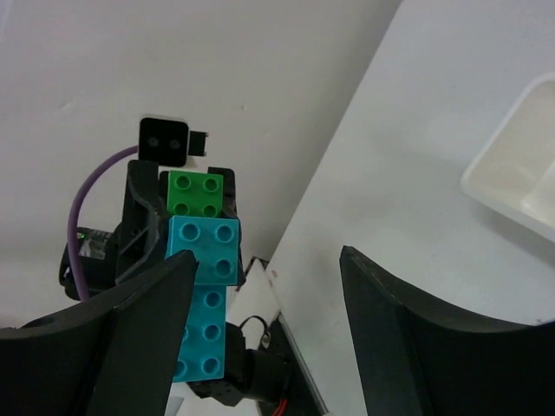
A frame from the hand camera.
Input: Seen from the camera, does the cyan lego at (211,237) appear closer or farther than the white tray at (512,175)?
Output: closer
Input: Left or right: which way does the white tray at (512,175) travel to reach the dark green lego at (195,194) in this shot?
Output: left
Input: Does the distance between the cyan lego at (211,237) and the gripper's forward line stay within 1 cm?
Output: No.
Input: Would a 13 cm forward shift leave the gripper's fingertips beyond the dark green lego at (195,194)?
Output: Yes.
